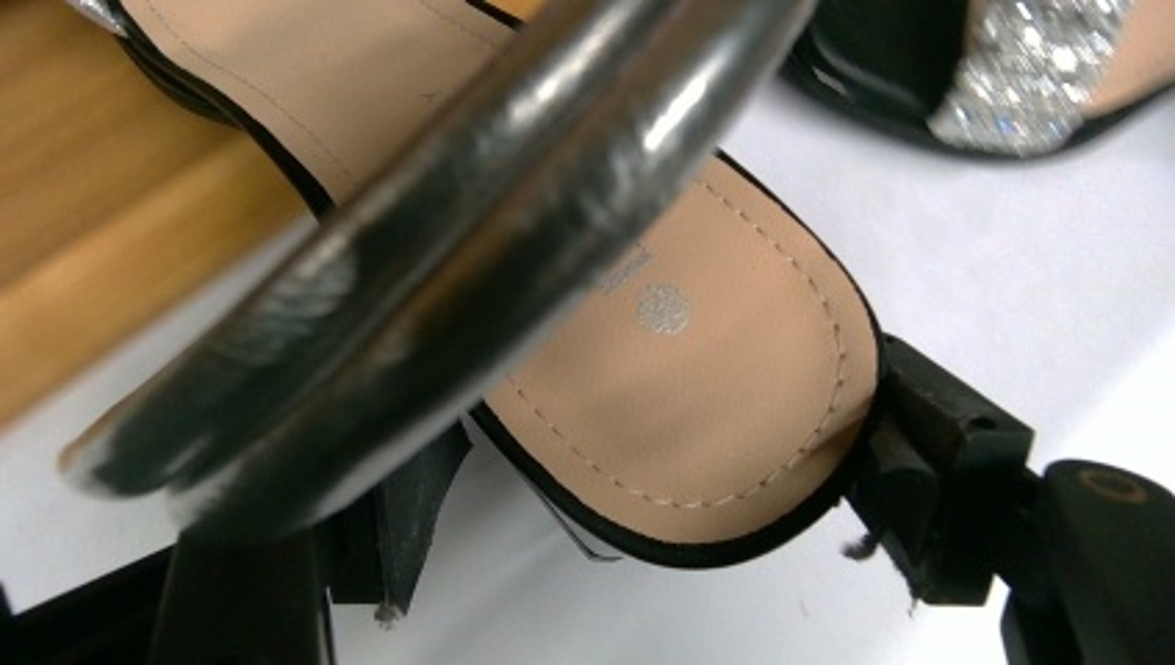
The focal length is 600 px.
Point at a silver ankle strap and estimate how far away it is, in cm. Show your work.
Pixel: (1029, 70)
Edge pixels: (974, 42), (1090, 95)
Size in pixels = sqrt((1090 - 974)^2 + (95 - 42)^2) = 128 px
Physical size ≈ 3.1 cm
Distance = focal length * physical size / size in pixels = 600 * 3.1 / 128 = 14.5 cm
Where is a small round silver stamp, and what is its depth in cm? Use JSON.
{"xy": [663, 311], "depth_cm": 7.9}
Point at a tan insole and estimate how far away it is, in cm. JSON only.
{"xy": [683, 405], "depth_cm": 7.6}
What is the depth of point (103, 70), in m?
0.141
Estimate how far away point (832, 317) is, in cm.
8.0
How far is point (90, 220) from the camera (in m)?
0.136
